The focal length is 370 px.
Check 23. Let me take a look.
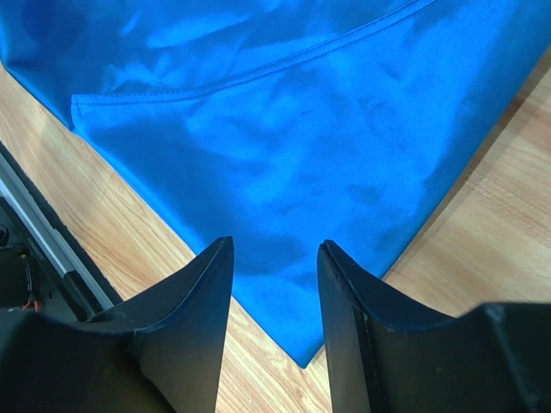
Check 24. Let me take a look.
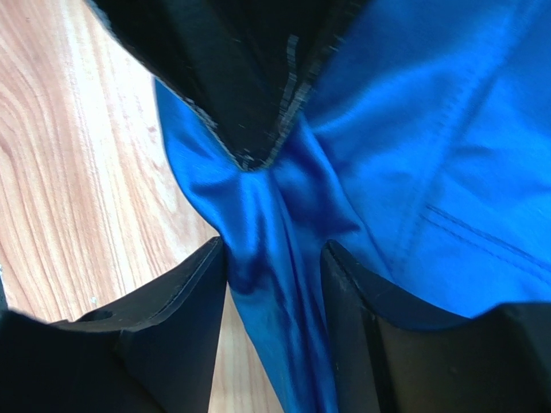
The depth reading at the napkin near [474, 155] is 0.150 meters.
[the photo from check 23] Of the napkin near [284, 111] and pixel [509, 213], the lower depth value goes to pixel [509, 213].
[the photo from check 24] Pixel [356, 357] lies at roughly 0.086 meters from the camera.
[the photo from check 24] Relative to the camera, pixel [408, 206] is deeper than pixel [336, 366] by 0.036 meters.
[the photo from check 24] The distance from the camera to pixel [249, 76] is 0.102 meters.
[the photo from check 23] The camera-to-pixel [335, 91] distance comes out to 0.197 meters.
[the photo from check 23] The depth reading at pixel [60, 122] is 0.346 meters.
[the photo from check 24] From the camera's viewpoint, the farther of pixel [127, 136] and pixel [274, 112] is pixel [127, 136].
